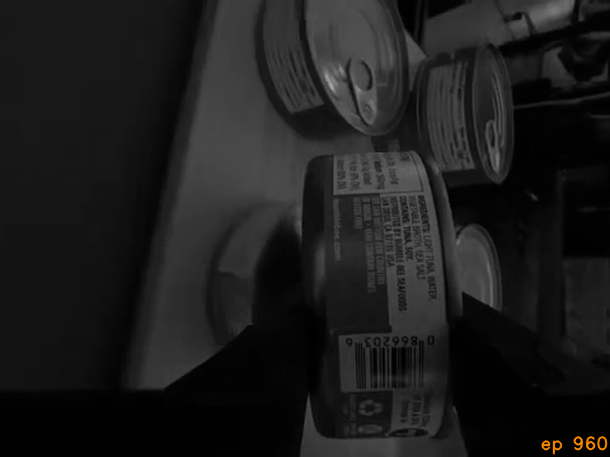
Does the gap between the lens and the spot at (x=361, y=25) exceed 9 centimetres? yes
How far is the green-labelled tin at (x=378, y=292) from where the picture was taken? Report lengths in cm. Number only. 8.2
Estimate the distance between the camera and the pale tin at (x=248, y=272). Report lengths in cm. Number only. 16.1
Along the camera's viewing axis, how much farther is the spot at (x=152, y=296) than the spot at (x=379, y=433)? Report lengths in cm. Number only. 6.9
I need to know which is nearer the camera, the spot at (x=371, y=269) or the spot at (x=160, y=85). spot at (x=371, y=269)
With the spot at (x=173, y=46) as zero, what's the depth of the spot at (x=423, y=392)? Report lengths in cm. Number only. -13.0
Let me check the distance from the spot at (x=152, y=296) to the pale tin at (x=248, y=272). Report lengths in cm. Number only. 3.7
